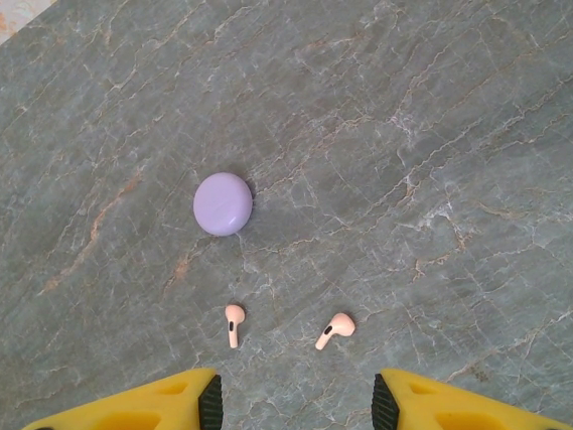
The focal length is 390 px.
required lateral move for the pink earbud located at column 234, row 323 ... left
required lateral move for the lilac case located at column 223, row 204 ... left
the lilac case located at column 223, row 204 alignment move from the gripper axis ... left 0.06 m / down 0.04 m
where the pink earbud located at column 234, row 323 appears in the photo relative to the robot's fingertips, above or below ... above
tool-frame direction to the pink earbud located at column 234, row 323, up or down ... down
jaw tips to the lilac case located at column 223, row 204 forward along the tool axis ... 0.21 m
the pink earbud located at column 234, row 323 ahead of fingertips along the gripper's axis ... 0.17 m
